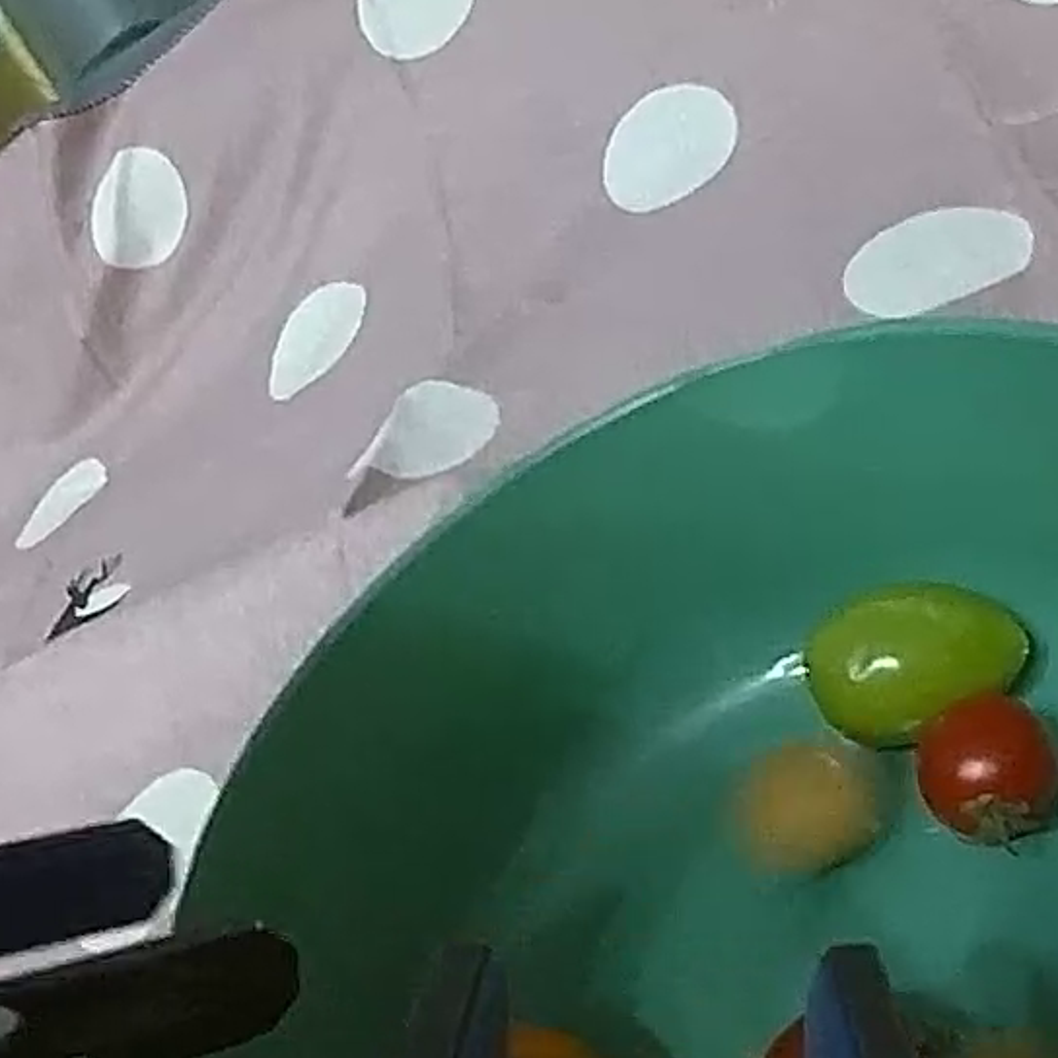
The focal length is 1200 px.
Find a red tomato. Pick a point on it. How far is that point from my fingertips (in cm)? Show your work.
Where the fingertips would meet: at (676, 1008), depth ≈ 12.9 cm
Red tomato: at (987, 755), depth ≈ 21.7 cm
Forward = object depth - fingertip depth = 21.7 - 12.9 = 8.8 cm
Right of the fingertips ≈ 5.9 cm
Down from the fingertips ≈ -2.2 cm
Total distance = √(forward² + right² + down²) = √(8.8² + 5.9² + (-2.2)²) = 10.8 cm
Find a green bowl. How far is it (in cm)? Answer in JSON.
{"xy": [512, 747], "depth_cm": 26.7}
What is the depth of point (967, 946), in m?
0.215
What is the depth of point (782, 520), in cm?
26.0
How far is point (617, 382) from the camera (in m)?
0.417
